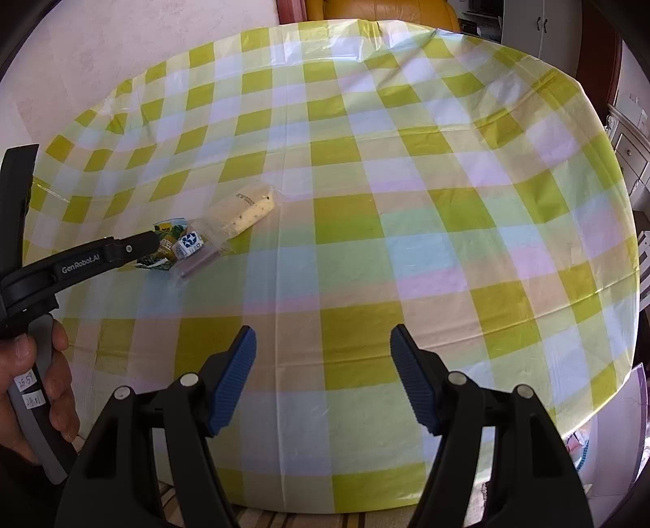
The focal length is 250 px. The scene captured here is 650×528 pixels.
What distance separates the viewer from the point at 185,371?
0.494 ft

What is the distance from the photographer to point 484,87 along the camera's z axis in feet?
0.77

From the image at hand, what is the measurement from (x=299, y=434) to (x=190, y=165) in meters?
0.35

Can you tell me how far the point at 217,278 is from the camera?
191mm

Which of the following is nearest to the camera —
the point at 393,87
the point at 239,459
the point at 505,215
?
the point at 239,459

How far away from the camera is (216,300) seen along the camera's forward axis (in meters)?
0.18

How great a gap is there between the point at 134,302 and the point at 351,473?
0.744 feet

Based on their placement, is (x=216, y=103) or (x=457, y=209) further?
(x=216, y=103)

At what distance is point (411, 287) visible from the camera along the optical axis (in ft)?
0.56

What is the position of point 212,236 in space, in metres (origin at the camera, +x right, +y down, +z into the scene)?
(-0.090, -0.026, 0.189)

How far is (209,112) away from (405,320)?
43.7 cm

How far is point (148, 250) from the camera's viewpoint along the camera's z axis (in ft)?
0.51

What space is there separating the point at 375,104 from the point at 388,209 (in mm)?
208

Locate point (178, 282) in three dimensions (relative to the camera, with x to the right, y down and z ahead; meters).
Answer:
(-0.127, 0.013, 0.193)

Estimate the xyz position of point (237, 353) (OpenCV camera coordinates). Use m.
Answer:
(-0.034, 0.034, 0.091)

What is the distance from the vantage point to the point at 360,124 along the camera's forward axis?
291mm

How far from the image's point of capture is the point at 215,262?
0.20 meters

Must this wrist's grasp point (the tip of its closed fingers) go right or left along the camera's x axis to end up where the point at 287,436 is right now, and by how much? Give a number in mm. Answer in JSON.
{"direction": "left", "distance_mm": 23}

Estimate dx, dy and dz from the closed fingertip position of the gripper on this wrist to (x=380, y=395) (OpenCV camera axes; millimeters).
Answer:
(33, 41, 5)

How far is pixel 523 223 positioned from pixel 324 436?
25.3cm

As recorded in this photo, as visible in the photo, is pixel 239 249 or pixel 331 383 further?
pixel 239 249

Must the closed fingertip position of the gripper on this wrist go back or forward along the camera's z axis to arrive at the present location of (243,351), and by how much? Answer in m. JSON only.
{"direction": "back", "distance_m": 0.033}

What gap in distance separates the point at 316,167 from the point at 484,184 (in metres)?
0.18

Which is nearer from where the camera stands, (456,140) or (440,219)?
(440,219)

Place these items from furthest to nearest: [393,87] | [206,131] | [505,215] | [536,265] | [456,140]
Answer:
[206,131]
[393,87]
[456,140]
[505,215]
[536,265]

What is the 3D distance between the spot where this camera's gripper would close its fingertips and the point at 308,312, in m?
0.04

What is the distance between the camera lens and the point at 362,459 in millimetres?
114
